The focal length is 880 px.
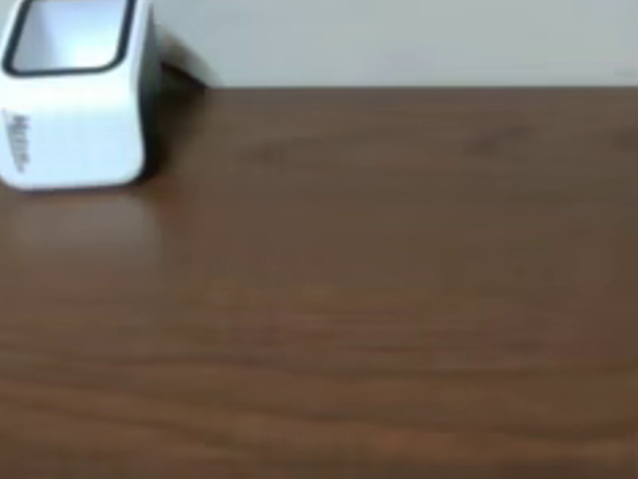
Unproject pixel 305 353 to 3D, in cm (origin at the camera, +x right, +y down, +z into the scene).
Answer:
(-0.5, 4.9, 37.9)

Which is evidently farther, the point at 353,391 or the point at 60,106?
the point at 60,106

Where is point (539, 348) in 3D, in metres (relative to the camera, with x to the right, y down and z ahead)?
(0.095, 0.046, 0.369)

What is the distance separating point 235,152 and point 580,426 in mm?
295

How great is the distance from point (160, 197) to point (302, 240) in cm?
10.0

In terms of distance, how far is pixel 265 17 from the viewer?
59.9cm

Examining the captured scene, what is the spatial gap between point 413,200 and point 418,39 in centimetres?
16.0

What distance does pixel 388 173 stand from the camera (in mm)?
510

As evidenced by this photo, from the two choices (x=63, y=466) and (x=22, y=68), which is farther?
(x=22, y=68)

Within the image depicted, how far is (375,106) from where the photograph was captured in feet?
1.934

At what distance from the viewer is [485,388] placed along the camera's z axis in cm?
35.1

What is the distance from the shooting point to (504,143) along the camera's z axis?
1.738 feet

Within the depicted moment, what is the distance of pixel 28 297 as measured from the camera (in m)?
0.431

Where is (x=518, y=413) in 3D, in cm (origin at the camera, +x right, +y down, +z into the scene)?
(7.8, 6.8, 33.8)

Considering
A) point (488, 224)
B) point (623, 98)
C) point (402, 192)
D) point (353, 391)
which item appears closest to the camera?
point (353, 391)

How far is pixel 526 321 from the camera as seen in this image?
0.386 m

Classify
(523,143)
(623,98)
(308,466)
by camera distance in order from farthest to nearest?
1. (623,98)
2. (523,143)
3. (308,466)

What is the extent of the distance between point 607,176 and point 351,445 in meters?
0.246

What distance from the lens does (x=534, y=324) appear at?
15.11 inches

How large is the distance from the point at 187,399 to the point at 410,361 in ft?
0.307

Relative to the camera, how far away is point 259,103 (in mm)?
608

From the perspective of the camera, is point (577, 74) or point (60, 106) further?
point (577, 74)

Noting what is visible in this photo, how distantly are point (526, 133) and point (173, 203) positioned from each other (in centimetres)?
22.1
